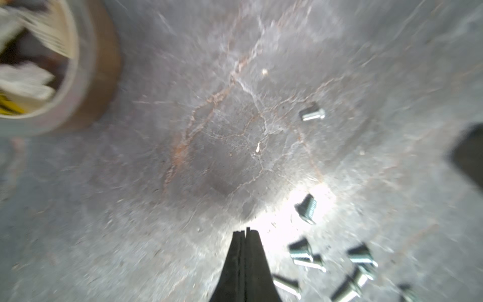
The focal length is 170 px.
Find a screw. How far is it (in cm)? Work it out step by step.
Position in the image: (317, 114)
Edges: (301, 116), (325, 113)
Size in pixels = √((325 - 301)² + (116 - 113)²) = 24 px
True size ≈ 1.5 cm
Distance = focal length × true size / size in pixels = 170 × 1.5 / 24 = 10.6 cm
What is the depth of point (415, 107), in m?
0.113
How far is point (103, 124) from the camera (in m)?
0.113
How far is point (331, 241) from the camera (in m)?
0.124
